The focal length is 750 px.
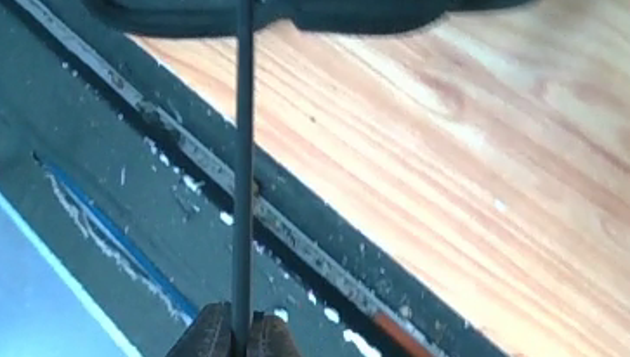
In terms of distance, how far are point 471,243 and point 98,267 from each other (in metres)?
0.224

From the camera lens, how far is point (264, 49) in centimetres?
25.0

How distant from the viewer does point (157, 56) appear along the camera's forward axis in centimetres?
29.2

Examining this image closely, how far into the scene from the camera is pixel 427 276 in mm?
228

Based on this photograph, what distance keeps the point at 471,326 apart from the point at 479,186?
0.047 m

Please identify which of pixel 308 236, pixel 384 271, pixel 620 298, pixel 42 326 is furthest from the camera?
pixel 42 326

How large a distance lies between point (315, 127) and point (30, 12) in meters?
0.195

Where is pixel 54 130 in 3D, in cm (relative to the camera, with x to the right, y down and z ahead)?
(-13.0, -2.4, 36.8)

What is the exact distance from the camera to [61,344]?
1.440 feet

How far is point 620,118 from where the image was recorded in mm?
175

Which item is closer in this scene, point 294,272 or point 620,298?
point 620,298

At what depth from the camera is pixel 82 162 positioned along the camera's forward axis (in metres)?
0.359

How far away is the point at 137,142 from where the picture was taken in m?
0.320

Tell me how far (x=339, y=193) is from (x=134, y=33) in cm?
10.0

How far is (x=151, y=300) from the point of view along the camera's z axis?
34.5 cm

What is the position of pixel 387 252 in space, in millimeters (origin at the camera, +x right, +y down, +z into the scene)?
(23, 24, 237)

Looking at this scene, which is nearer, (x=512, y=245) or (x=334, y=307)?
(x=512, y=245)

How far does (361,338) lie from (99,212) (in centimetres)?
16.4

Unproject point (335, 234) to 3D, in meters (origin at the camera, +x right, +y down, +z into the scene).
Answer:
(0.007, 0.020, 0.256)

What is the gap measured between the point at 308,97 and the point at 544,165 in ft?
0.269

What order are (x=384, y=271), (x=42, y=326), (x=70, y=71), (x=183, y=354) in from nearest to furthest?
(x=183, y=354)
(x=384, y=271)
(x=70, y=71)
(x=42, y=326)

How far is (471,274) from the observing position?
217mm

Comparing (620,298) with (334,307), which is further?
(334,307)
